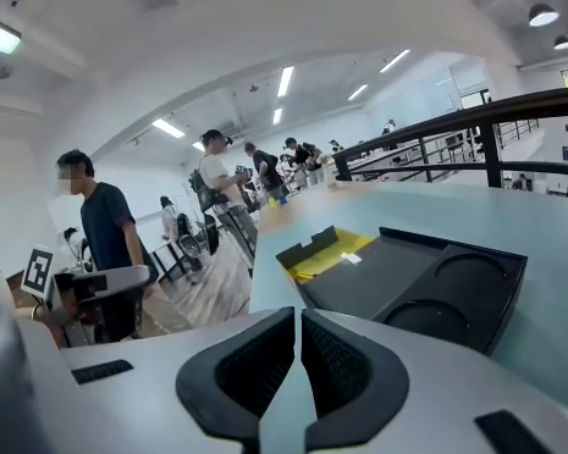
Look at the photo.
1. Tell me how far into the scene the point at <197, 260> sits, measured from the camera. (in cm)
About 323.9 cm from the camera.
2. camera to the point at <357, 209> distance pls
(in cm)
Somewhere near 74.6 cm.
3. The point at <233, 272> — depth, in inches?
106.0 in, roughly.
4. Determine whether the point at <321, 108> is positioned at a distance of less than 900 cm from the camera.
Yes
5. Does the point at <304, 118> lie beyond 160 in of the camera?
Yes
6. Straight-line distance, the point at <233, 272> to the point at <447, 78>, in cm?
The distance is about 620.7 cm.
